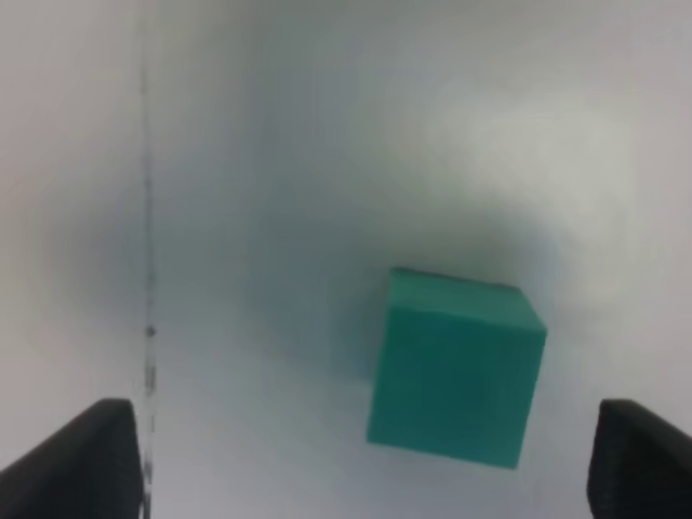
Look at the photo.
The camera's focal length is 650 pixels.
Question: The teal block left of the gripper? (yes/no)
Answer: No

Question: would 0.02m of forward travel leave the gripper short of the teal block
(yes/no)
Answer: Yes

